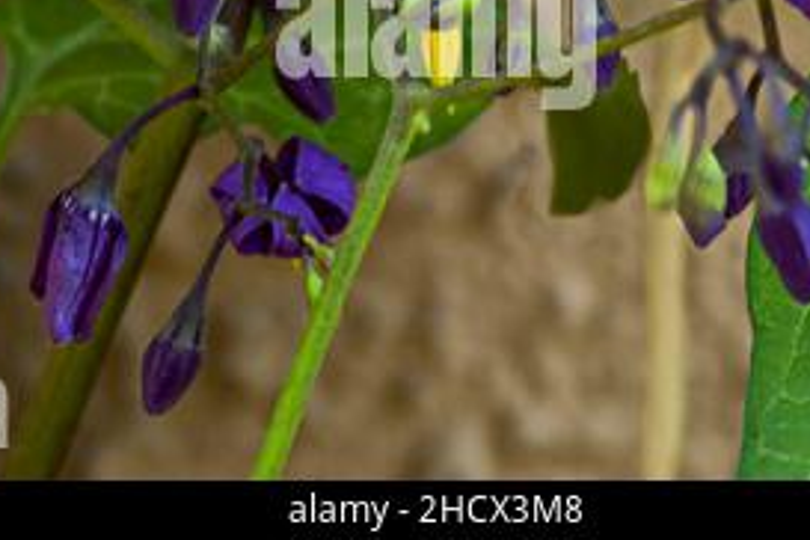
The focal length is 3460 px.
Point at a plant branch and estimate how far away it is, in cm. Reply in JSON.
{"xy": [336, 289], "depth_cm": 23.6}
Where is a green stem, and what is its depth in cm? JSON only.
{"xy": [87, 357], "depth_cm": 28.9}
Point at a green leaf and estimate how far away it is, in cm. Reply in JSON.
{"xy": [129, 75], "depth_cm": 32.6}
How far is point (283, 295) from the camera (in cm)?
38.4
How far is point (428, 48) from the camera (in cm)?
24.3
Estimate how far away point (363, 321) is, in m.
0.39
